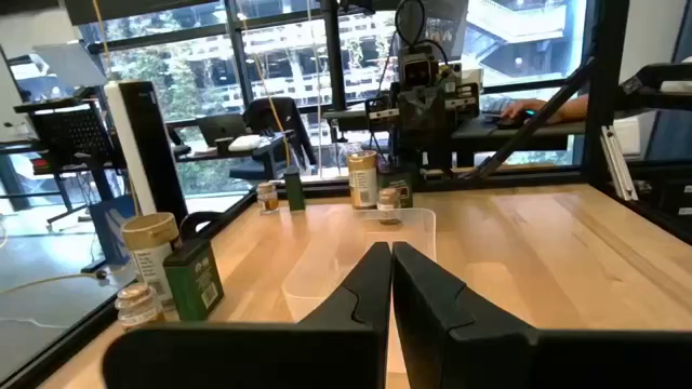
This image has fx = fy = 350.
Question: Please report the distance between the lens and the spot at pixel <171, 106>. Give it in mm.
Answer: 3455 millimetres

Question: Please report the distance between the lens and the spot at pixel <533, 120>. Give it in mm.
Answer: 687 millimetres

Question: Please report the distance between the lens and the spot at pixel <257, 57>. Give it in mm.
Answer: 3222 millimetres

Question: Please report the distance between the lens and the spot at pixel <500, 329>. Give it in mm.
Answer: 57 millimetres

Question: Please report the distance between the lens and the spot at pixel <18, 83>. Give it in mm.
Answer: 3080 millimetres

